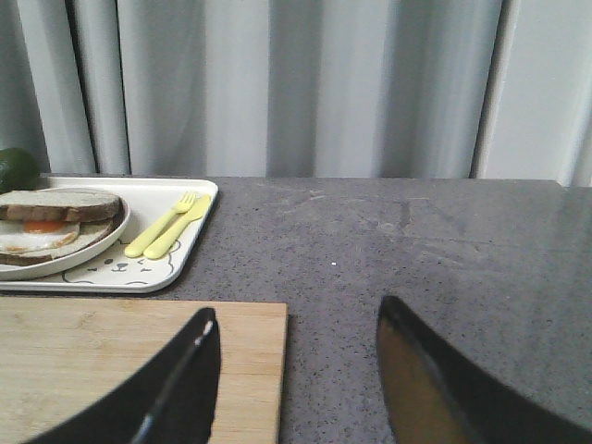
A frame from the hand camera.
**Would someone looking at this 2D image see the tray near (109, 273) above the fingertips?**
yes

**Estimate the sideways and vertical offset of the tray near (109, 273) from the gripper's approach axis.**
left 197 mm, then down 158 mm

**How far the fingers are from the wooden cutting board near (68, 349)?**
315 mm

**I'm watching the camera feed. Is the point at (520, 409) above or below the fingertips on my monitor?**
below

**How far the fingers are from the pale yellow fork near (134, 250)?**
434 mm

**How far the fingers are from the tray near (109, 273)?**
413 mm

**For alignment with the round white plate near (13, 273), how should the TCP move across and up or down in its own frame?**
left 279 mm, then down 144 mm

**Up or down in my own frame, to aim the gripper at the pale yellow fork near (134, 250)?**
down

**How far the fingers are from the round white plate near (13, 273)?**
434 mm

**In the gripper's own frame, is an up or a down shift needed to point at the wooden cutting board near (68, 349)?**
down

